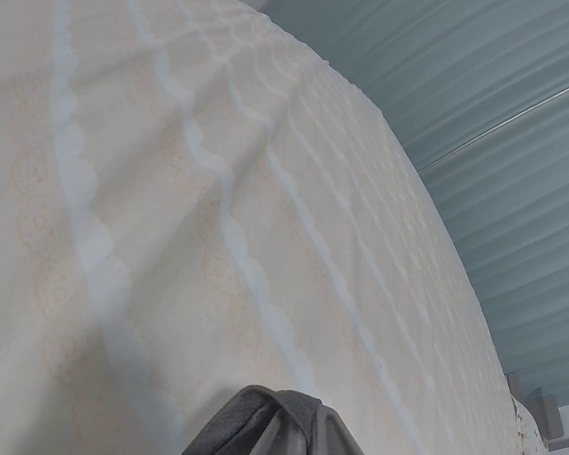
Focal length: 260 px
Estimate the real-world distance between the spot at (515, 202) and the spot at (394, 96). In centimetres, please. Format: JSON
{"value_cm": 82.4}
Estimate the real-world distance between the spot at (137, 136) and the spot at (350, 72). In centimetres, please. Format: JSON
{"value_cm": 159.5}
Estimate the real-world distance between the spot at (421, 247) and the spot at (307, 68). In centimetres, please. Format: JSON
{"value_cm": 41.3}
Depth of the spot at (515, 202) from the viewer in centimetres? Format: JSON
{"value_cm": 98.5}
